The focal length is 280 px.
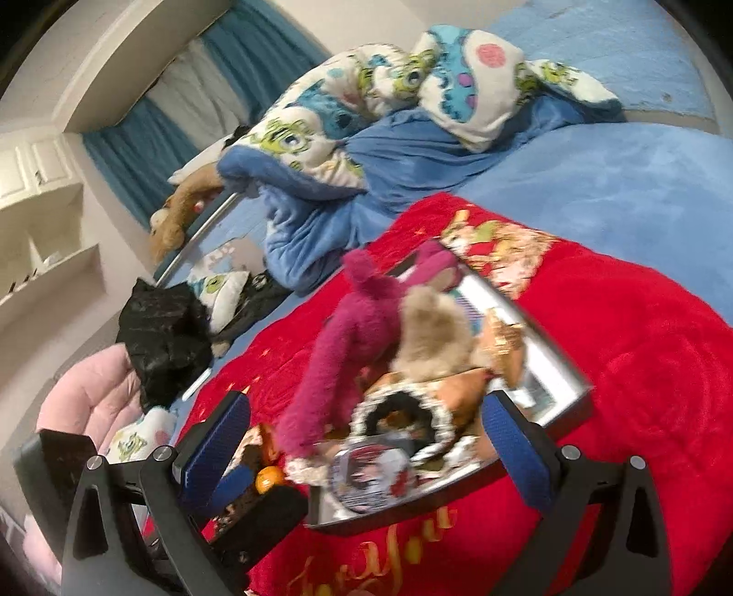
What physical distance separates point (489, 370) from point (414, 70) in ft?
2.863

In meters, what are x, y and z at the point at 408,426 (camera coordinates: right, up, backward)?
(0.030, -0.077, -0.177)

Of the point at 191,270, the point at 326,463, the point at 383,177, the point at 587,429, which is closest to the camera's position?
the point at 587,429

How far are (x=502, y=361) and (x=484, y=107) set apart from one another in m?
0.681

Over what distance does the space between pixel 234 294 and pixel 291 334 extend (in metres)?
0.735

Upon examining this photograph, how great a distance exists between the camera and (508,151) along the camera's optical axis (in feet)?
1.951

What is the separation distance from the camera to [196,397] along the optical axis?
0.750m

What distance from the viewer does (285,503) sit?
95mm

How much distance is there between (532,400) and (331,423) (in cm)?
14.8

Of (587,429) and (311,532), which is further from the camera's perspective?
(311,532)

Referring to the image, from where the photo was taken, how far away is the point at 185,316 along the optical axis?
1.072m

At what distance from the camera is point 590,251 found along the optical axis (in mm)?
209

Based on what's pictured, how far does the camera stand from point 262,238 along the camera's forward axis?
4.073 feet

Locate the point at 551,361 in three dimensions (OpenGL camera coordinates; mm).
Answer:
(126, -34, -158)

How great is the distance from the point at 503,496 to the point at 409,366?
11.8 cm

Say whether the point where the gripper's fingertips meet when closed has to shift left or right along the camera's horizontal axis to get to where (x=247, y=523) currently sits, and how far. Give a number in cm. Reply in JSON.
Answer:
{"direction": "left", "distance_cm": 4.7}

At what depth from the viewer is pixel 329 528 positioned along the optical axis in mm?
159

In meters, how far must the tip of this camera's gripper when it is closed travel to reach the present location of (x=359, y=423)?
0.079

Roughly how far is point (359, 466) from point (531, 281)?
226mm

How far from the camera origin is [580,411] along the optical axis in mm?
118

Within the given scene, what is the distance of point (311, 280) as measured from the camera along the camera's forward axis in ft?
2.605

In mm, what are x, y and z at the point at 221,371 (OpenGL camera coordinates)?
(-414, -174, -726)

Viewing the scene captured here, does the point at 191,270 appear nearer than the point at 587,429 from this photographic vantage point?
No

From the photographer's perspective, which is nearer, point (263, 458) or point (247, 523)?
point (247, 523)

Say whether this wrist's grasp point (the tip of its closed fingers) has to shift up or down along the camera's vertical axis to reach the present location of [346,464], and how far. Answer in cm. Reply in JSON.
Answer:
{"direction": "down", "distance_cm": 6.5}

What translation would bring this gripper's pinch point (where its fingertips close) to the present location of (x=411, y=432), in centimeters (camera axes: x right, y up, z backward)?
(3.0, -4.5, -4.5)

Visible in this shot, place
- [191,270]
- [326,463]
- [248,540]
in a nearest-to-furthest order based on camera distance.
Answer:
[248,540]
[326,463]
[191,270]
